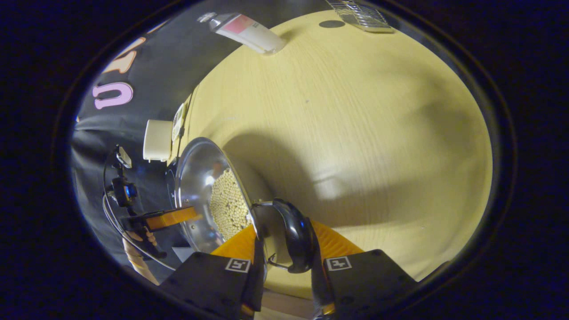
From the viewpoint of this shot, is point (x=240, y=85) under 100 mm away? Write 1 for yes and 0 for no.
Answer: 0
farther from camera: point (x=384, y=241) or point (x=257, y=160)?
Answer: point (x=257, y=160)
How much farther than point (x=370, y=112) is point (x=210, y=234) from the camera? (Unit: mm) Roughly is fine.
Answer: 115
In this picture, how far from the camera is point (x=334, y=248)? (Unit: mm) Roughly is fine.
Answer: 80
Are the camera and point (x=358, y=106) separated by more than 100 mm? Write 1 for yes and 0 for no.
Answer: 1
